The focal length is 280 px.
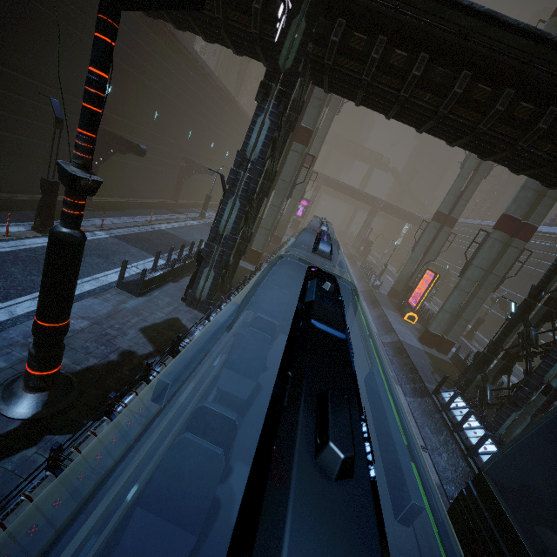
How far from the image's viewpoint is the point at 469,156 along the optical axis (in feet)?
87.4

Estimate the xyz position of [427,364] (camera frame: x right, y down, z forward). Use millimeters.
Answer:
(9354, 5372, 17453)

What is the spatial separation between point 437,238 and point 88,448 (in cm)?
3151

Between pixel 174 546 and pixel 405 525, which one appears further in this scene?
pixel 405 525

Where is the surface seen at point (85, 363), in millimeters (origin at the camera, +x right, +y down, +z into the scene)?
(-5132, 2259, 7414)

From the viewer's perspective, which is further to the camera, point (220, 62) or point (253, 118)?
point (220, 62)

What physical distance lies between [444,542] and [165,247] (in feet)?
57.3

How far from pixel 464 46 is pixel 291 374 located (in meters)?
10.7

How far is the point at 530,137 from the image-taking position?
8.51 meters

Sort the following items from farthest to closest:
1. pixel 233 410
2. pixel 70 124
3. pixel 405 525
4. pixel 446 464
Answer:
pixel 70 124, pixel 446 464, pixel 233 410, pixel 405 525

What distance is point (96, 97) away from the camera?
434 cm

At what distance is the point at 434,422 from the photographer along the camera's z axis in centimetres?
1248

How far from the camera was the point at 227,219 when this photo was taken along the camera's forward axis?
11.0 meters

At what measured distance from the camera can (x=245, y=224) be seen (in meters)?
12.2

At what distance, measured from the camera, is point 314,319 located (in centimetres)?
269

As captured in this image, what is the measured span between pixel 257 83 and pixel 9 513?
80790 mm

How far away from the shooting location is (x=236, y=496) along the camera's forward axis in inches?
117

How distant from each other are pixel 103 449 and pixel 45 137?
1815 cm

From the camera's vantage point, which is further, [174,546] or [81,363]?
[81,363]

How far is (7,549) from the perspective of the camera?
367cm

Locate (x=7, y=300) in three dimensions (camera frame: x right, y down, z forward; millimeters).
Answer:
(-8061, 660, 8281)

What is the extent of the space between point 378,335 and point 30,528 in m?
18.9

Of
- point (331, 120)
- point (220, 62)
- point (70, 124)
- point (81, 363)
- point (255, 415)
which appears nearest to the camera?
point (255, 415)
